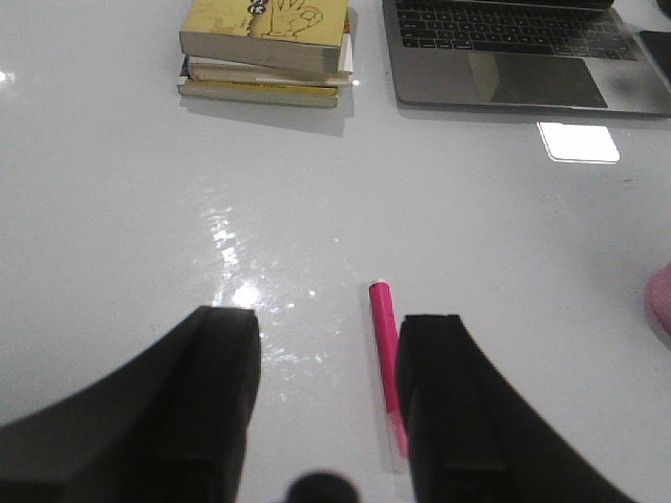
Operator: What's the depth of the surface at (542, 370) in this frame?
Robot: 36.3 centimetres.
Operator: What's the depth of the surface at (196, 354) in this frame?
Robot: 9.6 centimetres.
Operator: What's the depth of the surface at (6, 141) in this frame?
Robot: 44.2 centimetres.
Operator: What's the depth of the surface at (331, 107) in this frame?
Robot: 51.0 centimetres.
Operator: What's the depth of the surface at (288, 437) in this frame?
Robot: 31.9 centimetres.
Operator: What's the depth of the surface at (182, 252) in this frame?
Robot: 39.2 centimetres.
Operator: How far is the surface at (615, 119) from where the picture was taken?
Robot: 54.1 centimetres.
